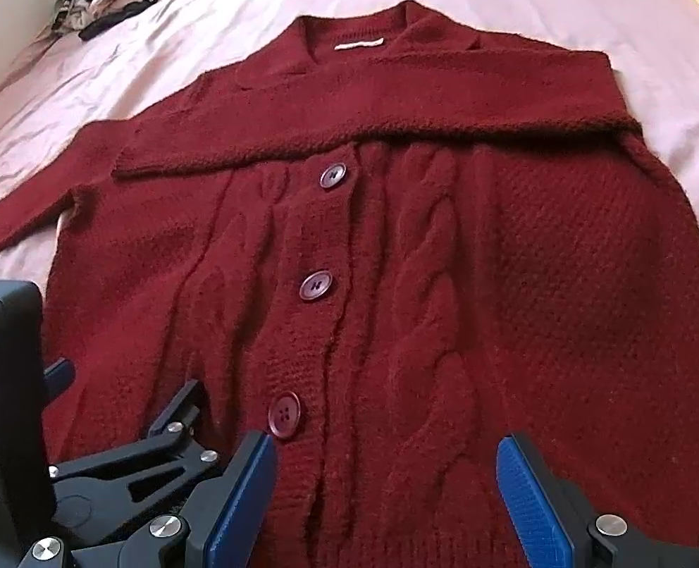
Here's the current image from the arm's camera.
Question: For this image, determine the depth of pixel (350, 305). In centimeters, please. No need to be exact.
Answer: Roughly 23 centimetres

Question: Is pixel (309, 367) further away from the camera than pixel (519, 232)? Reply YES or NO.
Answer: NO

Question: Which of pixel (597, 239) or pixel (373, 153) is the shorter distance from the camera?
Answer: Pixel (597, 239)

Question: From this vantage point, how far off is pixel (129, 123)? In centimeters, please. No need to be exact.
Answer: Roughly 45 centimetres

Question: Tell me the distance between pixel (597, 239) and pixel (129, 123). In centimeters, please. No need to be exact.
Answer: Roughly 50 centimetres

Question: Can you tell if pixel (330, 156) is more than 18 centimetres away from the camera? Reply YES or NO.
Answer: YES

